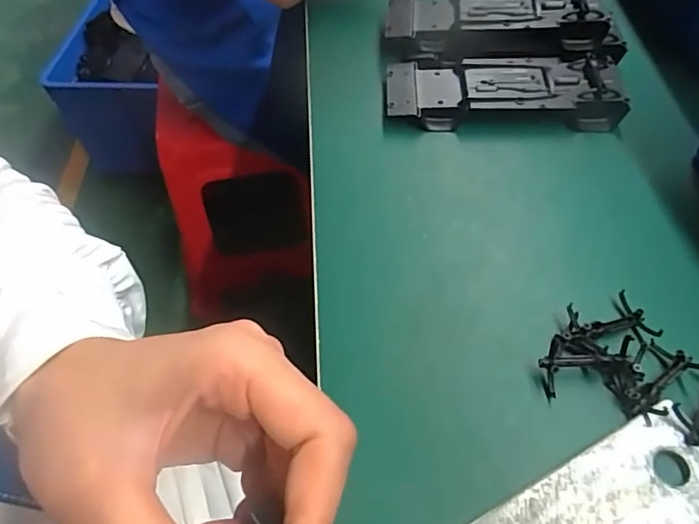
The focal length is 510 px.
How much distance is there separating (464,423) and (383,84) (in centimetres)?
30.5

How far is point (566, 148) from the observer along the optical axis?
0.420 m

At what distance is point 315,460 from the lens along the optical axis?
0.484ft

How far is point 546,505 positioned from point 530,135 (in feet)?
0.933

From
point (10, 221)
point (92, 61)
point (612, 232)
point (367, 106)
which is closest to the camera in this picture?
point (10, 221)

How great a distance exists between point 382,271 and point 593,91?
0.796 ft

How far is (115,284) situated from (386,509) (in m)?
0.192

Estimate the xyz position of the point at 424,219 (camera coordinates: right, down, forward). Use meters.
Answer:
(0.056, -0.031, 0.377)

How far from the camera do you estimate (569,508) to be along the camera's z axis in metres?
0.255

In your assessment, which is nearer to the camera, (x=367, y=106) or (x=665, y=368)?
(x=665, y=368)

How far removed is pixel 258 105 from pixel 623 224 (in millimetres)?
504

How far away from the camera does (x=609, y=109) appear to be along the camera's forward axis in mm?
422

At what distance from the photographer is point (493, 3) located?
1.560ft

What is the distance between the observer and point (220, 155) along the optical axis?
0.857 m

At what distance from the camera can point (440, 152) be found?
1.373ft

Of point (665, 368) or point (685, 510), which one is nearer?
point (685, 510)

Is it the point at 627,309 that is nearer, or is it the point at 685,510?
the point at 685,510

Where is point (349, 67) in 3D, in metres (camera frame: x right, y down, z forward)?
(0.000, -0.181, 0.472)

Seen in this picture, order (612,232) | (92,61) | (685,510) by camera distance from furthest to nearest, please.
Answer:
(92,61) → (612,232) → (685,510)

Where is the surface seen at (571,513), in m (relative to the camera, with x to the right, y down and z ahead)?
(0.111, 0.126, 0.254)

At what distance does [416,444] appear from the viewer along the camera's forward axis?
11.13 inches

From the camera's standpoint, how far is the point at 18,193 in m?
0.310

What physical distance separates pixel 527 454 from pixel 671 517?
0.071m
